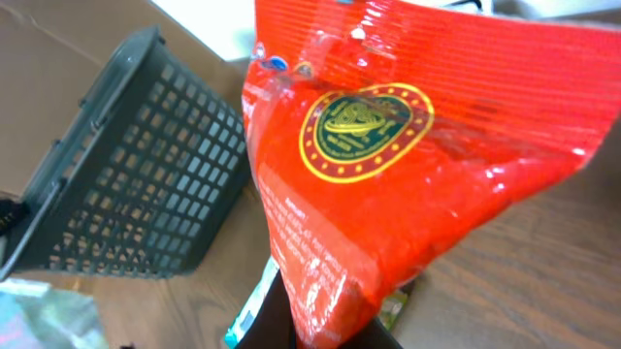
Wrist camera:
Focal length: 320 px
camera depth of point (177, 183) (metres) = 0.534
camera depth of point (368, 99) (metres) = 0.098
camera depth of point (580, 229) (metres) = 0.274
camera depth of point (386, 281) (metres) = 0.063
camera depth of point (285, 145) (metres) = 0.093
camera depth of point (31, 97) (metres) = 0.752
